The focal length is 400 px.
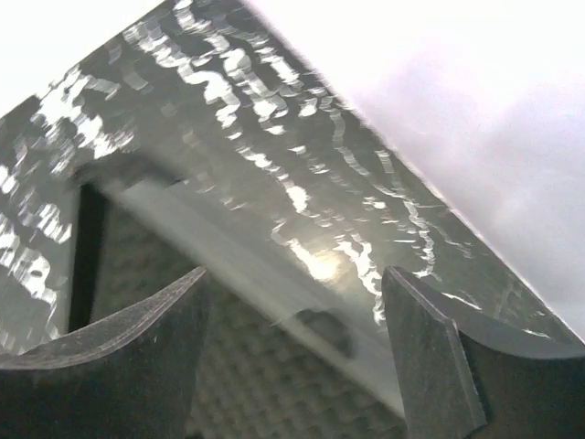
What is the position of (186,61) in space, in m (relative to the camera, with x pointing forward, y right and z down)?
(0.464, -0.122, -0.183)

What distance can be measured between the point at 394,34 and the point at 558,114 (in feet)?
0.431

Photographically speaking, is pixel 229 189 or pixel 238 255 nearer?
pixel 238 255

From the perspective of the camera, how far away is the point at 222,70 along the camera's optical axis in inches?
18.03

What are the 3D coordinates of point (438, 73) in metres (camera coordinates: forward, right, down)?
(0.286, 0.107, -0.106)

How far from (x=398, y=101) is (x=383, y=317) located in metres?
0.202

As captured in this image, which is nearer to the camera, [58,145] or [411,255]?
[411,255]

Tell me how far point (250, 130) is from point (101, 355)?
0.387 metres

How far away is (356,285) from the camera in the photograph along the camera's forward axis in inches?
15.32

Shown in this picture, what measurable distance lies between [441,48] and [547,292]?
0.838 ft

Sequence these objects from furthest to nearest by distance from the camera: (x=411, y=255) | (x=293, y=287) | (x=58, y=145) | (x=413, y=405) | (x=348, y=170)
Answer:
(x=58, y=145), (x=348, y=170), (x=411, y=255), (x=293, y=287), (x=413, y=405)

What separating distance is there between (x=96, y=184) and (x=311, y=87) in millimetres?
288

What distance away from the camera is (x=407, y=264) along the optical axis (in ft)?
1.283

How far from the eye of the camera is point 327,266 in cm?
39.6

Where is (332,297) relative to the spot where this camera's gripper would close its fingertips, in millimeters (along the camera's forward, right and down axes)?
(240, 37, 56)

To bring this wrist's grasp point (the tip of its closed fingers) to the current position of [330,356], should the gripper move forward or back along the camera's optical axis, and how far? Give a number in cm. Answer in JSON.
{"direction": "forward", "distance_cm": 3.9}

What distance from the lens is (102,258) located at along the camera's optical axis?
0.275 metres

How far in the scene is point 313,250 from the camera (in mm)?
401

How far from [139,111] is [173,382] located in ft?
1.342

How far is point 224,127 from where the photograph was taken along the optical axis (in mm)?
440

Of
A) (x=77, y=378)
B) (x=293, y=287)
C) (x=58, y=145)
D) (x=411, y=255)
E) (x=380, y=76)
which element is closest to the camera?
(x=77, y=378)

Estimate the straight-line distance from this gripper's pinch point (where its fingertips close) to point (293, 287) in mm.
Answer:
61

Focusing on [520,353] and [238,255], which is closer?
[520,353]

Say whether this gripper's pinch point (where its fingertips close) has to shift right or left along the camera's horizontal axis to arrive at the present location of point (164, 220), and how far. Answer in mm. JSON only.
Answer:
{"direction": "left", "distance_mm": 70}

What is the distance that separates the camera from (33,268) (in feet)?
1.357

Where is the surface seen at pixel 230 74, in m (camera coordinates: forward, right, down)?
(0.456, -0.070, -0.166)

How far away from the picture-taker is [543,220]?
0.305m
